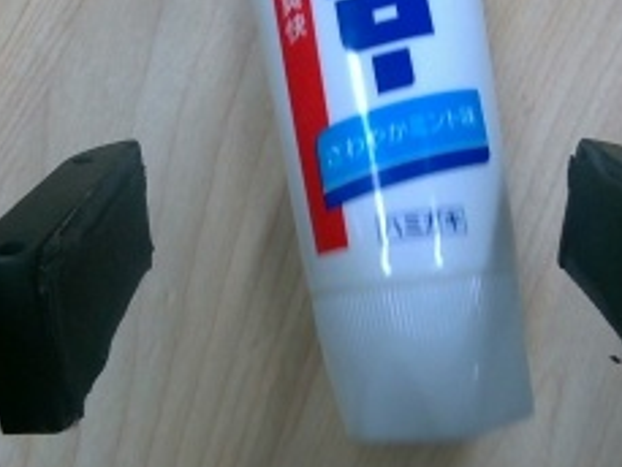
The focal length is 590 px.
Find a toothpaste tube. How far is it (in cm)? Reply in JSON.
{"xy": [378, 131], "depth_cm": 10.8}
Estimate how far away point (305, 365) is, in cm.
13.4
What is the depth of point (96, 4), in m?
0.143
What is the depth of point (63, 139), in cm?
14.1
